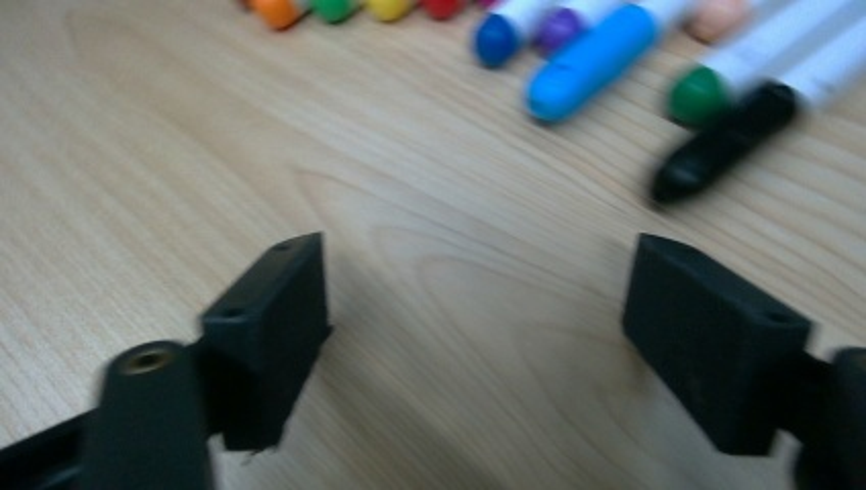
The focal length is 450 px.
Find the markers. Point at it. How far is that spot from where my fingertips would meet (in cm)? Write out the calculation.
Where the fingertips would meet: pixel (467, 270), depth ≈ 11.2 cm
Markers: pixel (601, 56), depth ≈ 12.6 cm
Forward = object depth - fingertip depth = 12.6 - 11.2 = 1.4 cm
Right of the fingertips ≈ 3.9 cm
Down from the fingertips ≈ -6.0 cm
Total distance = √(forward² + right² + down²) = √(1.4² + 3.9² + (-6.0)²) = 7.3 cm
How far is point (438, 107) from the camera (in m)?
0.139
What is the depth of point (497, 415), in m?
0.096
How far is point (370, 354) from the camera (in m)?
0.103
